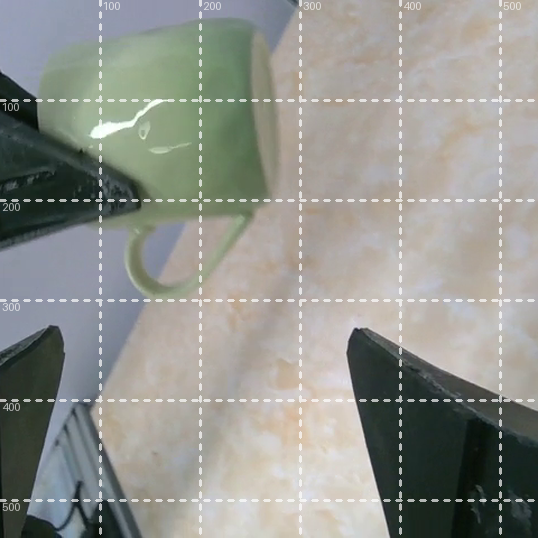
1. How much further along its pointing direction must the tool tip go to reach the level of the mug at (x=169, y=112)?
7.1 centimetres
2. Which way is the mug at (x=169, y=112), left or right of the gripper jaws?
Left
